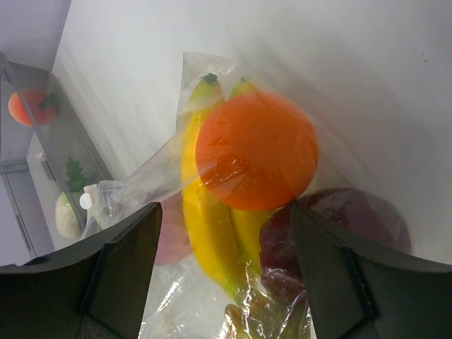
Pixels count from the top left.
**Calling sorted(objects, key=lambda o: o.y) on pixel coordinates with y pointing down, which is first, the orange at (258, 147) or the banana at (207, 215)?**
The orange

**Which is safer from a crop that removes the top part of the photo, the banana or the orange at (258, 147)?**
The banana

